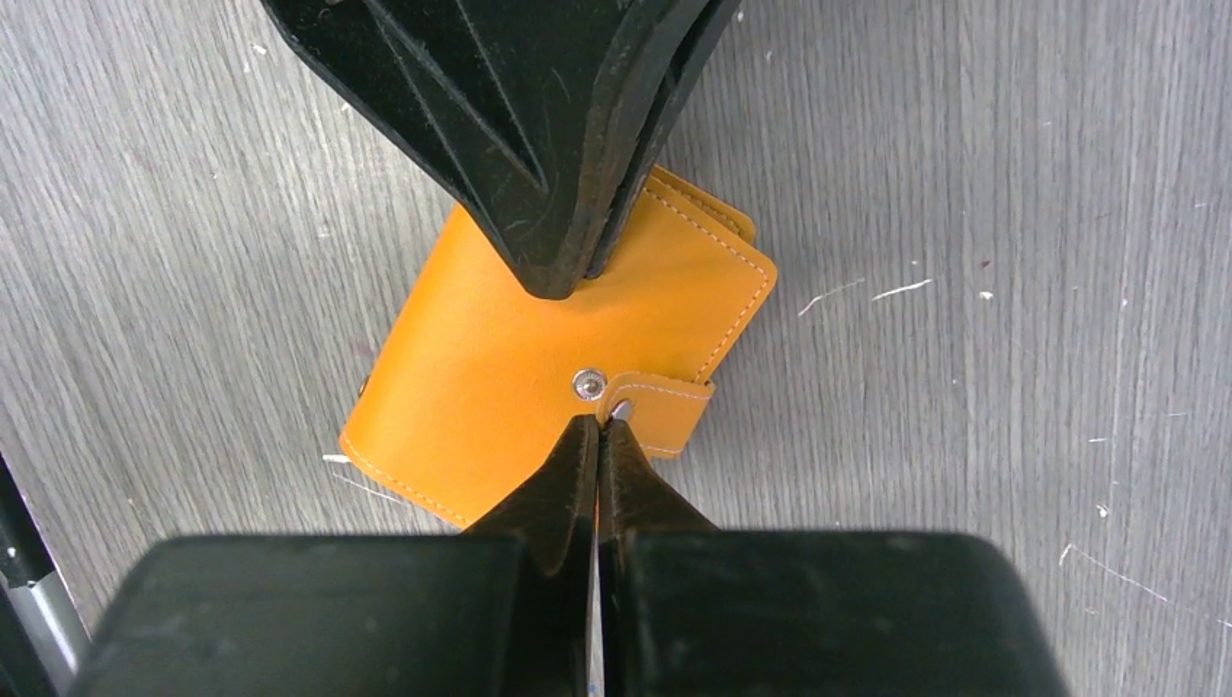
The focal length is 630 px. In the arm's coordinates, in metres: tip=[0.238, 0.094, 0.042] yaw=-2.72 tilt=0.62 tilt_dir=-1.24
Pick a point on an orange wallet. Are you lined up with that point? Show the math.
Orange wallet: pixel (501, 362)
Spot straight below the gripper: (589, 388)
Error right in the picture ~ -0.022 m
Error up in the picture ~ 0.013 m
Picture right, in the arm's axes = (cos(yaw), sin(yaw)) = (cos(-2.72), sin(-2.72)) = (-0.912, -0.409)
Picture up, in the arm's axes = (-sin(yaw), cos(yaw)) = (0.409, -0.912)
Move = error right * picture right + error up * picture up = -0.022 * (-0.912, -0.409) + 0.013 * (0.409, -0.912) = (0.025, -0.003) m
New position = tip + move = (0.238, 0.094) + (0.025, -0.003) = (0.263, 0.091) m
Length of the move = sqrt(0.025**2 + (-0.003)**2) = 0.025 m
Lined up (within 0.02 m)? 0.025 >= 0.02, so no
